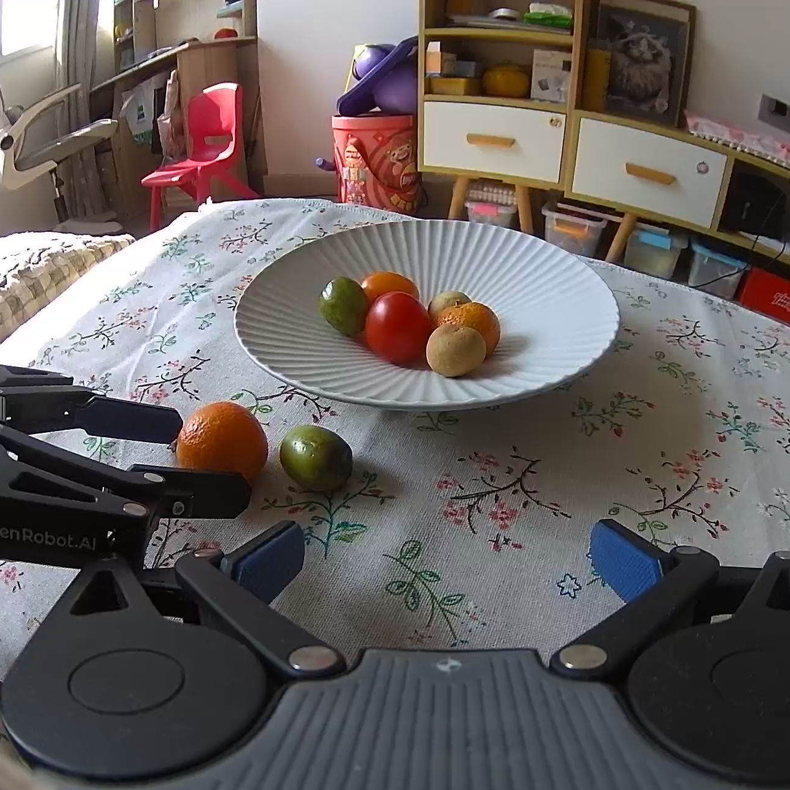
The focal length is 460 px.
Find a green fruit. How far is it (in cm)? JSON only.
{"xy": [315, 456], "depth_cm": 17.6}
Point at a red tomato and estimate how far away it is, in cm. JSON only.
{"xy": [397, 323], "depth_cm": 22.9}
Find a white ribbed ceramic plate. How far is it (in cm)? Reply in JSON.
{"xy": [558, 312], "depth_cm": 25.3}
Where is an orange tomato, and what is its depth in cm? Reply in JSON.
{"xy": [377, 284], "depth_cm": 25.6}
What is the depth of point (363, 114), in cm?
110.3
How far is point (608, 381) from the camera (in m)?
0.256
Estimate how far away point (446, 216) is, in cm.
129.9
